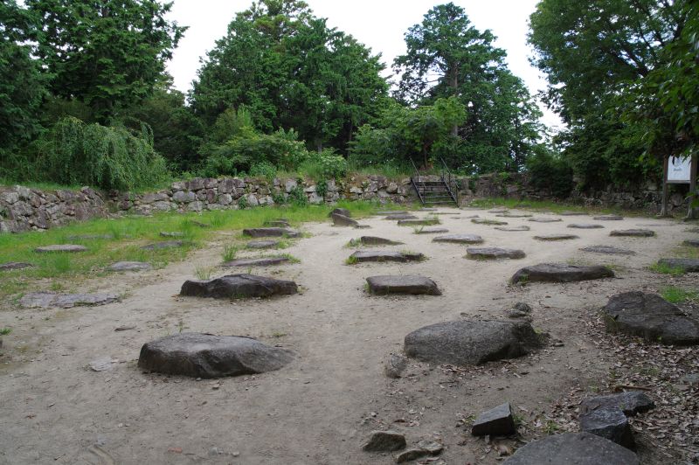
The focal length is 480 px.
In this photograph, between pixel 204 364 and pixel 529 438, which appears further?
pixel 204 364

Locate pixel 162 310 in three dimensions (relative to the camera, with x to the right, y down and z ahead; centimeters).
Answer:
(-163, 68, 418)

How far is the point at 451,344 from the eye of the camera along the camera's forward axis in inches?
117

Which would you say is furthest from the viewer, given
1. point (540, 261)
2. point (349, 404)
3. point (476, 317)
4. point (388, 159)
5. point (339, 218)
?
point (388, 159)

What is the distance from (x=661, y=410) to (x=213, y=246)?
263 inches

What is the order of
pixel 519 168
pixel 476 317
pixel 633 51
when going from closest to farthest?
pixel 476 317 < pixel 633 51 < pixel 519 168

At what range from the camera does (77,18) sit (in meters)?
17.2

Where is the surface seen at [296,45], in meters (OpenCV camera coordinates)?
(-3.05, -10.75, 27.67)

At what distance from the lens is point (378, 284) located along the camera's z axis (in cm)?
450

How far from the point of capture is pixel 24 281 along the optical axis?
5250mm

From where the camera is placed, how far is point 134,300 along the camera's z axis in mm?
4582

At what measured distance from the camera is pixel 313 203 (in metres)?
15.6

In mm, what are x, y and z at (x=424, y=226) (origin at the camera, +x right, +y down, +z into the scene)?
(1508, -115, 9695)

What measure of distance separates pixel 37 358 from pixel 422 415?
99.8 inches

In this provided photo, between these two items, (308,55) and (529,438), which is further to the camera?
(308,55)

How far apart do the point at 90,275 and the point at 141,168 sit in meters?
8.43

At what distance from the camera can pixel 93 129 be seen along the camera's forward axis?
1217 cm

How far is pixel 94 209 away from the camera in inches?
471

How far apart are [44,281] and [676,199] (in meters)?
14.4

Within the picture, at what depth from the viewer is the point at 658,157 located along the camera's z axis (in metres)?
3.26

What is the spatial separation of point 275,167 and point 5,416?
14267mm

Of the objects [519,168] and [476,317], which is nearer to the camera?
[476,317]

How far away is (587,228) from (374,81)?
22.0 m
